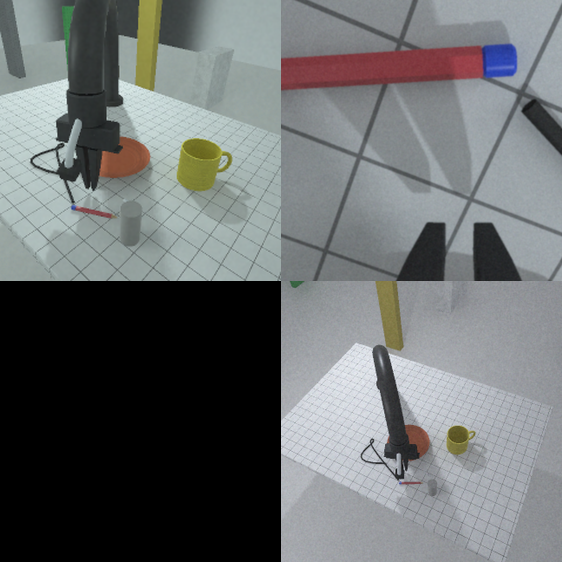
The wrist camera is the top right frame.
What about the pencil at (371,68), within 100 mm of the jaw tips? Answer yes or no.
yes
